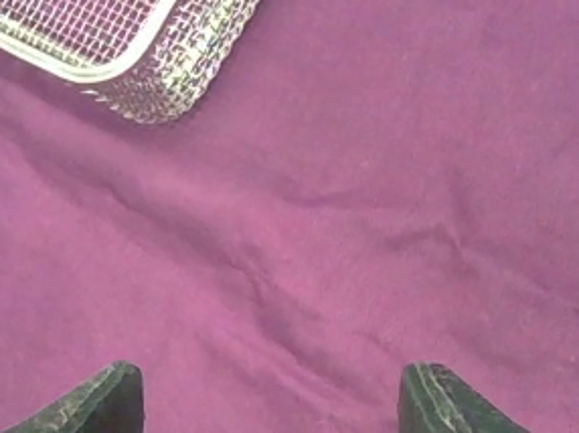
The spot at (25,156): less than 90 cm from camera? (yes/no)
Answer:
Yes
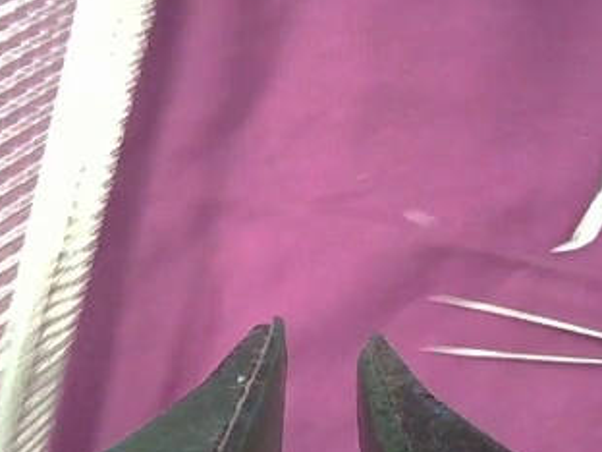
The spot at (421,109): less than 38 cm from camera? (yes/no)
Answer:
Yes
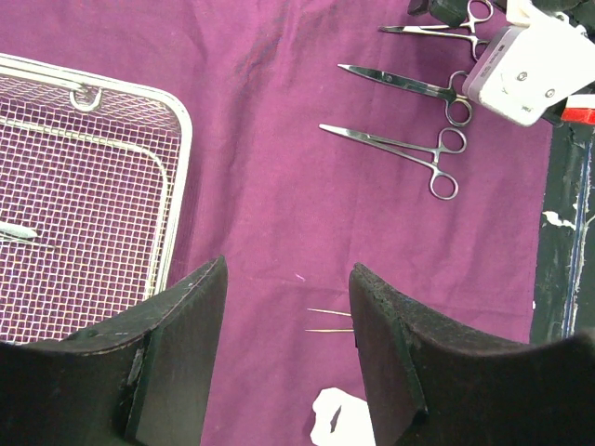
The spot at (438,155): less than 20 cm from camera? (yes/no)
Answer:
No
